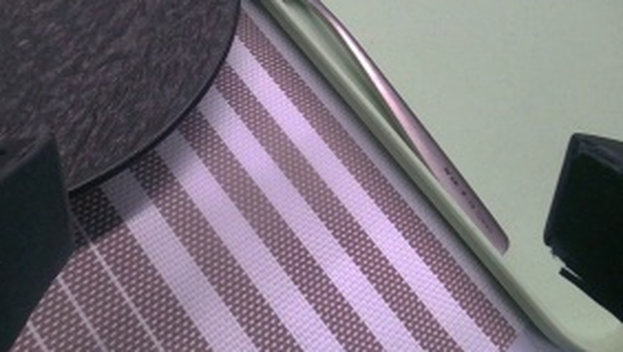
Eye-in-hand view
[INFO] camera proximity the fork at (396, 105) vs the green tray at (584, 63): The fork.
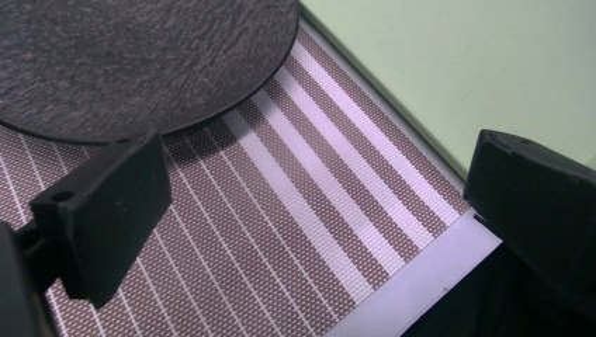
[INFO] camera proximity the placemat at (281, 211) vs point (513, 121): The placemat at (281, 211).
